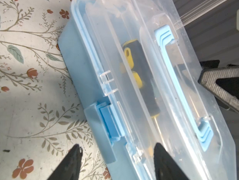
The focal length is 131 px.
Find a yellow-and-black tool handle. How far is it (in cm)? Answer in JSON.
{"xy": [133, 68], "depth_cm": 12.5}
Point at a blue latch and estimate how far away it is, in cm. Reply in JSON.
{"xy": [109, 121], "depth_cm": 13.2}
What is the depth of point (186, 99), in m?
0.13
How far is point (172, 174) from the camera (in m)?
0.07
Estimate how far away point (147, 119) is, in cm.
12.3
